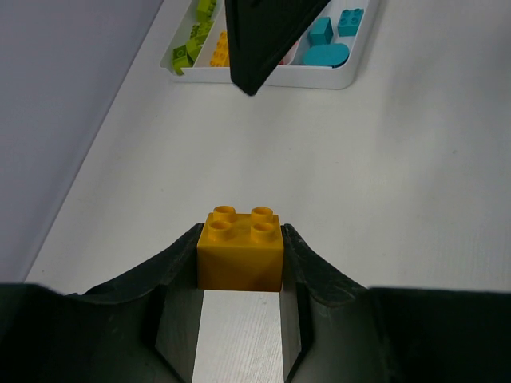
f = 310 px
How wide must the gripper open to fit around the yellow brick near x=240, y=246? Roughly 1.2 inches
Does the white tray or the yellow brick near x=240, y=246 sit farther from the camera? The white tray
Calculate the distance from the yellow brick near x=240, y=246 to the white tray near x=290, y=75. Roughly 15.2 inches
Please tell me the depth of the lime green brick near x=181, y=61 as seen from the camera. Roughly 21.9 inches
